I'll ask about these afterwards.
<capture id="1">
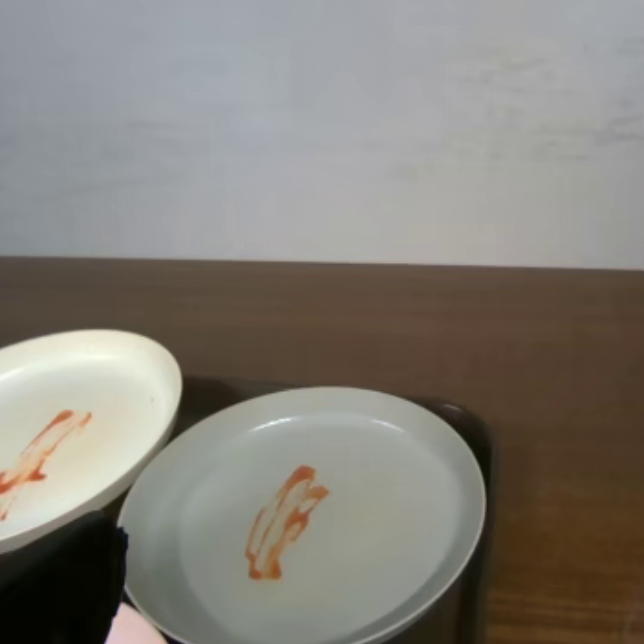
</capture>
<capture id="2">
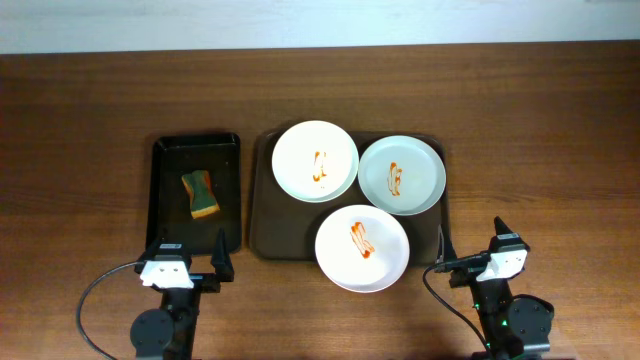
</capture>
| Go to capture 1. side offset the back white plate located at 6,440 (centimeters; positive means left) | +25 |
